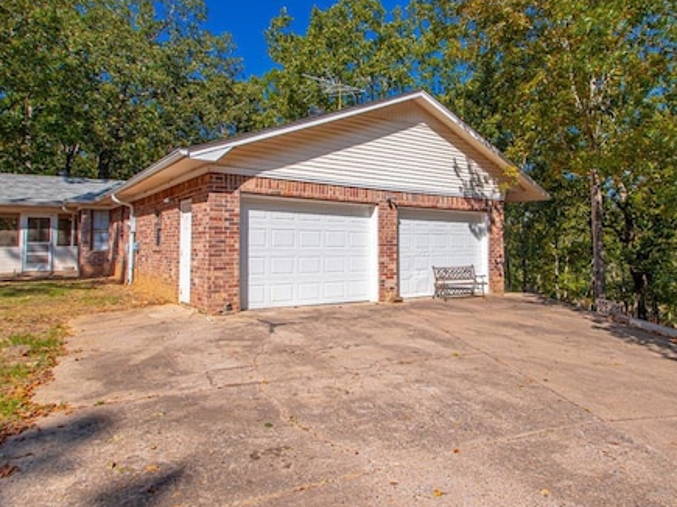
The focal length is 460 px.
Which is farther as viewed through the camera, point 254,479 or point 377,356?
point 377,356

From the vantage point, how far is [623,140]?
8442 millimetres

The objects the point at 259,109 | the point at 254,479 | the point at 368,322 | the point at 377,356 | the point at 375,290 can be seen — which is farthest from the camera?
the point at 259,109

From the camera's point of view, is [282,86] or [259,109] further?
[259,109]

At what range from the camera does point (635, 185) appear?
10595 mm

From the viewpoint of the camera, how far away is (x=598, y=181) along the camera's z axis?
34.4ft

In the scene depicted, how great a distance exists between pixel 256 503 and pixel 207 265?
242 inches

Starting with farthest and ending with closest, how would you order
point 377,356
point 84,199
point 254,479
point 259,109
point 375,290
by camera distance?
1. point 259,109
2. point 84,199
3. point 375,290
4. point 377,356
5. point 254,479

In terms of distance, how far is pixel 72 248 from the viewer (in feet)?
63.2

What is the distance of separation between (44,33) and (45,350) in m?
21.3

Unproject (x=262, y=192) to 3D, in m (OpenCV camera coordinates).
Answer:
(-1.43, -1.21, 9.13)

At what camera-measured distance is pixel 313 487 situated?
304cm

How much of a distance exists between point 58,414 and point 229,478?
6.89ft

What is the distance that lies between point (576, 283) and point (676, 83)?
10.6 metres

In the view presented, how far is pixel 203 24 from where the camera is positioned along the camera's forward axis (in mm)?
31083

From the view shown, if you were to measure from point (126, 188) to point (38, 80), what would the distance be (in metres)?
13.7

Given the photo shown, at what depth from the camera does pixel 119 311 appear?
9689mm

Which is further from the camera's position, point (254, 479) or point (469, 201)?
point (469, 201)

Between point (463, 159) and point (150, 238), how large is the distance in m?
8.48

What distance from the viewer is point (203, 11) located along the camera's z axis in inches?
1222

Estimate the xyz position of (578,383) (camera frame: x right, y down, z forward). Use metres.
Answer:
(2.80, 1.52, 5.07)

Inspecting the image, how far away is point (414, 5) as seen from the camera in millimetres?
22913

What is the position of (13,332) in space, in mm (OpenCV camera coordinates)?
(-4946, 1200, 7781)
